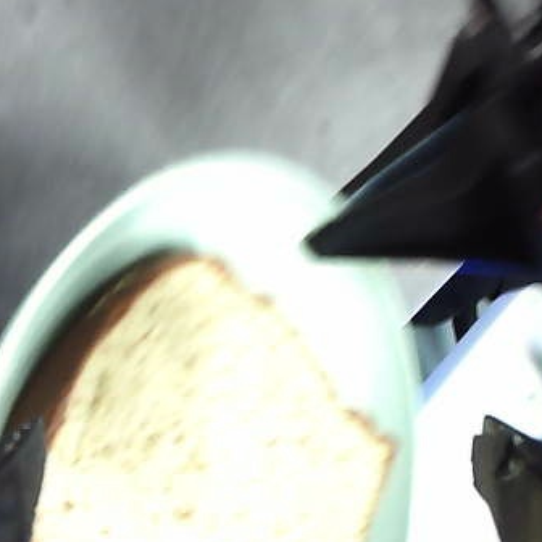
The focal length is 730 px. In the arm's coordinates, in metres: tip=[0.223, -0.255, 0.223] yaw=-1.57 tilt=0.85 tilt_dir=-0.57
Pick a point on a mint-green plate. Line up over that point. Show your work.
Mint-green plate: at (237, 205)
Spot straight below the gripper: (187, 458)
Offset right in the image ≈ 0.027 m
Offset up in the image ≈ 0.078 m
Image right, in the arm's axes = (cos(yaw), sin(yaw)) = (cos(-1.57), sin(-1.57)) = (0.001, -1.000)
Image up, in the arm's axes = (-sin(yaw), cos(yaw)) = (1.000, 0.001)
Move = offset right × image right + offset up × image up = 0.027 × (0.001, -1.000) + 0.078 × (1.000, 0.001) = (0.078, -0.027) m
Goal = tip + move = (0.223, -0.255) + (0.078, -0.027) = (0.301, -0.282) m
Length of the move = √(0.078² + (-0.027)²) = 0.083 m
Lined up before the move (within 0.02 m)? 0.083 ≥ 0.02, so no
